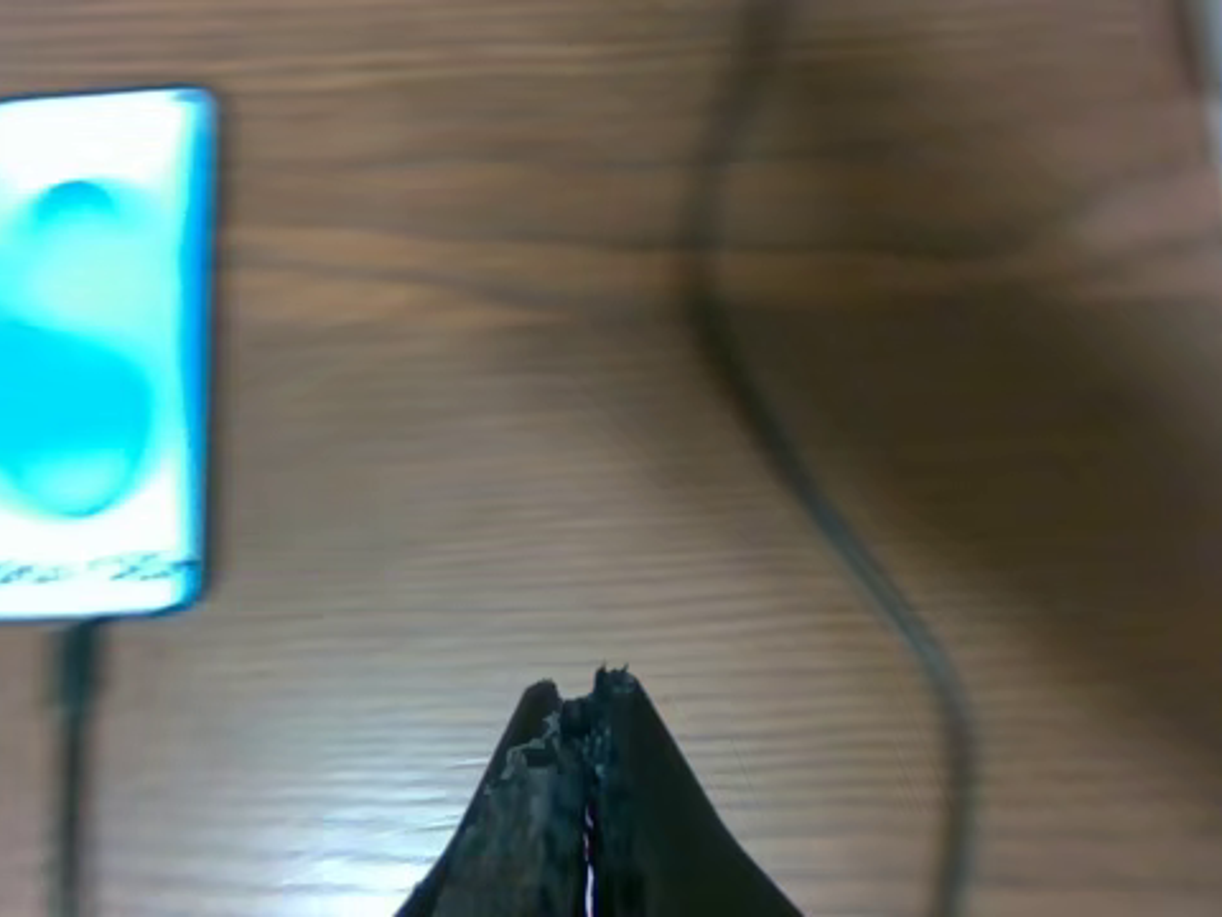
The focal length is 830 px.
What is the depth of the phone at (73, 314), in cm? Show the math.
Real size ≈ 16.0 cm
Edges: (65, 618), (80, 96)
Size in pixels = √((80 - 65)² + (618 - 96)²) = 522 px
Depth = focal length × real size / size in pixels = 830 × 16.0 / 522 = 25.4 cm
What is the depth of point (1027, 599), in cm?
23.3
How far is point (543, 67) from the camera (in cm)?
25.8
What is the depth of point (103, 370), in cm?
24.1
